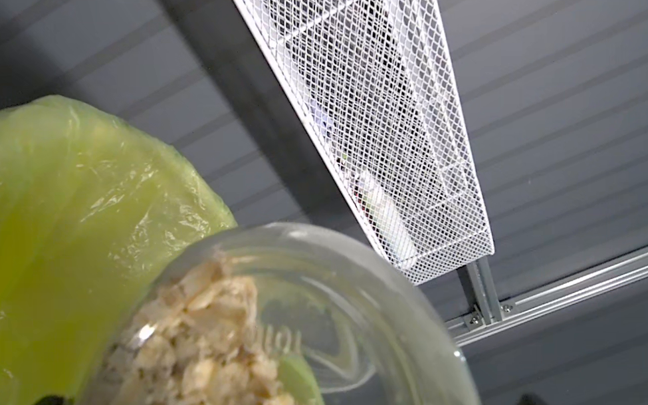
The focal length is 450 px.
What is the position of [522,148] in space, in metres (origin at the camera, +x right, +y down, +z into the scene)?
(0.239, -0.064, 0.566)

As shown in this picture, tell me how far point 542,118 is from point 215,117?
1.233 feet

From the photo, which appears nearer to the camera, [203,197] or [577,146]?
[203,197]

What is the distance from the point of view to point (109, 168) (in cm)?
21.5

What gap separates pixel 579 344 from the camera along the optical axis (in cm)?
78.6

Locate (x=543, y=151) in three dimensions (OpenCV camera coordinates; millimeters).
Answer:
(269, -62, 577)

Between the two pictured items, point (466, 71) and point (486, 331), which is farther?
point (486, 331)

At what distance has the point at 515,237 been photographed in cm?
69.8

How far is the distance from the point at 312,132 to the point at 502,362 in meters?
0.66

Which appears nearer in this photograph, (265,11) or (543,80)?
(265,11)

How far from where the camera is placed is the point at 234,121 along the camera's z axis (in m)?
0.45

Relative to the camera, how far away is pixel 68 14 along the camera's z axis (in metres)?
0.34

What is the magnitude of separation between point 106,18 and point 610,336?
2.751 feet

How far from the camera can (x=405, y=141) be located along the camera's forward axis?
47.1 centimetres

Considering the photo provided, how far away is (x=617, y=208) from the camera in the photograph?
69.7cm

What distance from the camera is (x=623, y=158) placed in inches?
24.27

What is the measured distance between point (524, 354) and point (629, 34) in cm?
52.1

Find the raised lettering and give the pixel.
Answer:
(296, 339)
